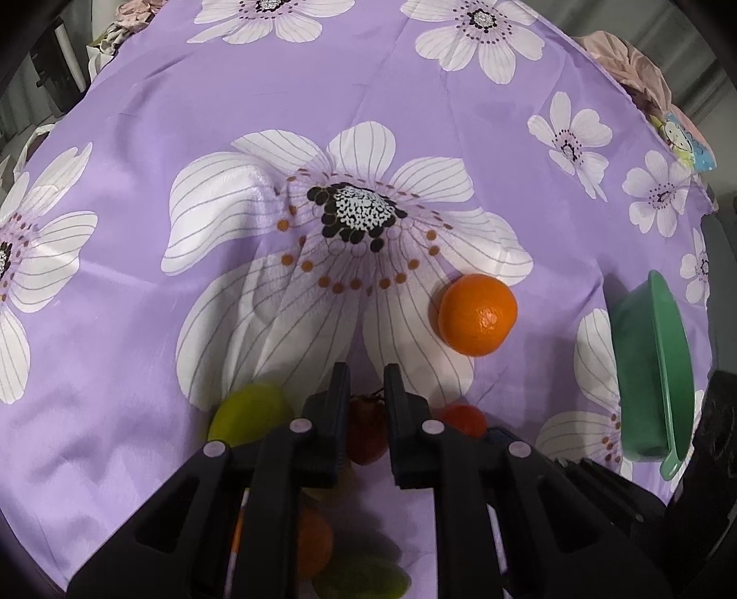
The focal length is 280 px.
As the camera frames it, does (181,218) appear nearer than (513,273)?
Yes

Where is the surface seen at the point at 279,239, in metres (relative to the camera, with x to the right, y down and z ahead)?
(-0.043, -0.030, 0.129)

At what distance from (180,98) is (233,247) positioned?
0.654 feet

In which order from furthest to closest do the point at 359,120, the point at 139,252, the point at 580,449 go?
1. the point at 359,120
2. the point at 580,449
3. the point at 139,252

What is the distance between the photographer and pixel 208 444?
2.64 inches

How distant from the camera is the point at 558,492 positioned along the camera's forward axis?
1.82 inches

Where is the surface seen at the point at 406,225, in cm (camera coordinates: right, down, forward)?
(2.0, -4.0, 14.4)

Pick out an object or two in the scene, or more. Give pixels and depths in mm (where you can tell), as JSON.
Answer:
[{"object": "green fruit", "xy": [248, 412], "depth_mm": 90}, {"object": "dark red fruit", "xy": [365, 431], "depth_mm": 108}, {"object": "yellow-green fruit", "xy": [363, 575]}, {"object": "purple flowered cloth", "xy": [137, 138]}, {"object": "green plastic bowl", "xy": [653, 368]}, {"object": "orange", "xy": [478, 314], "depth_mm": 129}]

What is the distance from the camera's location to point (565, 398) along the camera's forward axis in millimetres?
162

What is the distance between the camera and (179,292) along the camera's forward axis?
109mm

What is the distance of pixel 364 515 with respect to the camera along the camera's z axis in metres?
0.109

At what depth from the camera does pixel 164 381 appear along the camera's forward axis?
85mm

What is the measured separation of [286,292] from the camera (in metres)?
0.136

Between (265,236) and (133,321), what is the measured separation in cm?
8.4

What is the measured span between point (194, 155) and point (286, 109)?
93mm

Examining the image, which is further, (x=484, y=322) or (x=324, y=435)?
(x=484, y=322)

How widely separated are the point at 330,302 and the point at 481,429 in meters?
0.101

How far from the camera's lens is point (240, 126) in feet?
0.559
